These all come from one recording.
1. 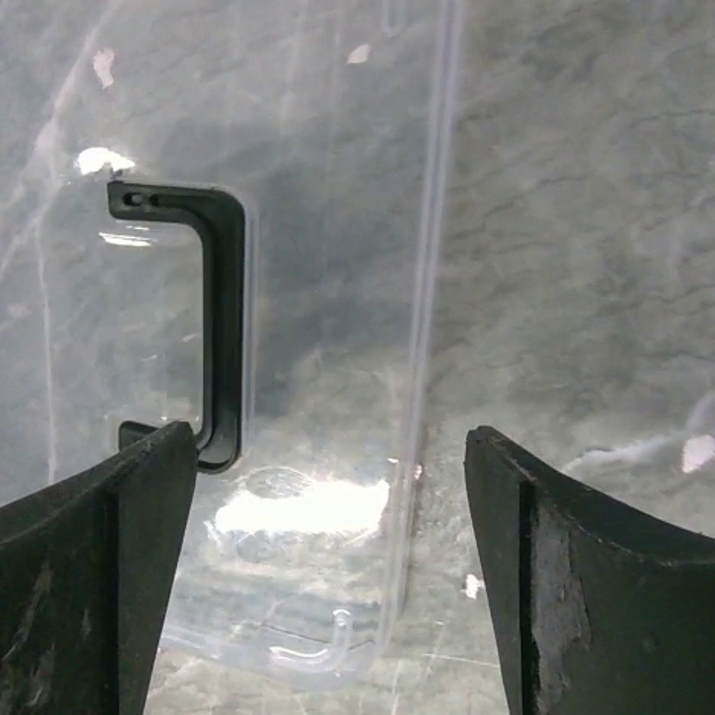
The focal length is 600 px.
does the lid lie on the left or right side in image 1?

left

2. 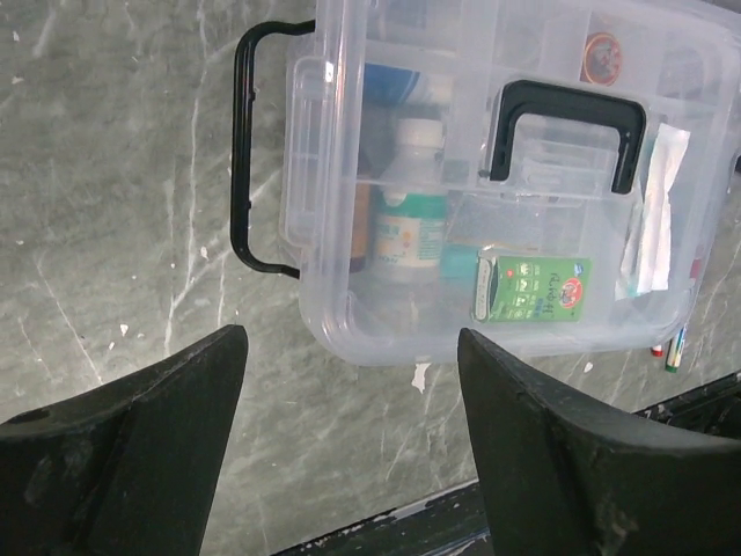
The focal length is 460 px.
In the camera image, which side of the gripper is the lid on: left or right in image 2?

right

